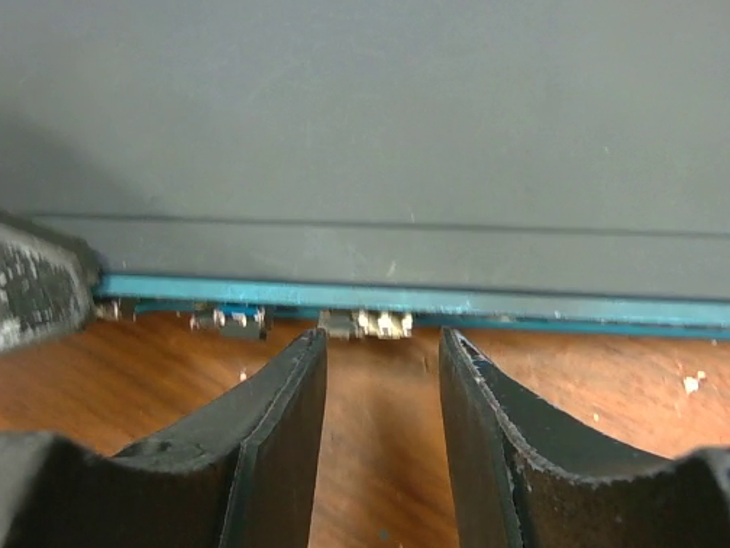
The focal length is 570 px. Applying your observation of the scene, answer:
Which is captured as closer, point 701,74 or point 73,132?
point 701,74

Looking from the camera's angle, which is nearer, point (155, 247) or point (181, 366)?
point (155, 247)

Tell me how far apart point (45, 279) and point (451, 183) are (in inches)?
3.60

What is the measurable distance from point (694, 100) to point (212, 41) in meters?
0.131

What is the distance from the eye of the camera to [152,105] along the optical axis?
0.535 ft

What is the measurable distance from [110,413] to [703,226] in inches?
7.18

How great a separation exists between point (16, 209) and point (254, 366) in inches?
3.22

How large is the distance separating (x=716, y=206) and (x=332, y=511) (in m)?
0.133

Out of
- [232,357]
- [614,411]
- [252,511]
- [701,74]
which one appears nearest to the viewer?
[252,511]

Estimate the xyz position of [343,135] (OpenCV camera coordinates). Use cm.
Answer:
(-0.6, -3.6, 15.1)

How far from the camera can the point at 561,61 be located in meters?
0.146

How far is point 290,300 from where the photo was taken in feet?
0.469

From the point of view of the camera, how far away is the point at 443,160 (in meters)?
0.145

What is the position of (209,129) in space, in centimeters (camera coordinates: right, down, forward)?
(-4.3, -4.0, 15.8)

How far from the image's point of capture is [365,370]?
0.179 m

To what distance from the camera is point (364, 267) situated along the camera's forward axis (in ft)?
0.463

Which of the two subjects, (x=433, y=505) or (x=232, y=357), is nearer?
(x=433, y=505)

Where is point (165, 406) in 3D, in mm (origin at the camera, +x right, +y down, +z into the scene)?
(-65, 43, 187)

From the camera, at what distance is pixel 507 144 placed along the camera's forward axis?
0.143 meters

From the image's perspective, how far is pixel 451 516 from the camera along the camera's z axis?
6.48 inches

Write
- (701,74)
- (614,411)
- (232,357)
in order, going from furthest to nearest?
1. (232,357)
2. (614,411)
3. (701,74)

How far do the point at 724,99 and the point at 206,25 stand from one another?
0.465 feet

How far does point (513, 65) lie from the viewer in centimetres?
14.8
